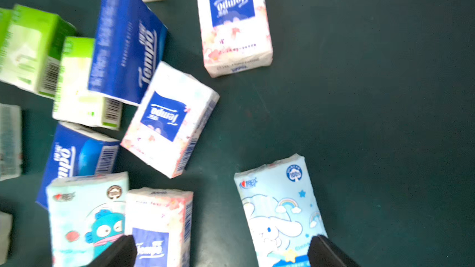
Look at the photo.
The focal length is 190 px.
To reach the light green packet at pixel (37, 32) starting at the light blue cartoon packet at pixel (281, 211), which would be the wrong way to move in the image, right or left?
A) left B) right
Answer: B
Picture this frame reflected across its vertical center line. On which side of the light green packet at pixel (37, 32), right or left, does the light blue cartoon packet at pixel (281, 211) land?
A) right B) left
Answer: B
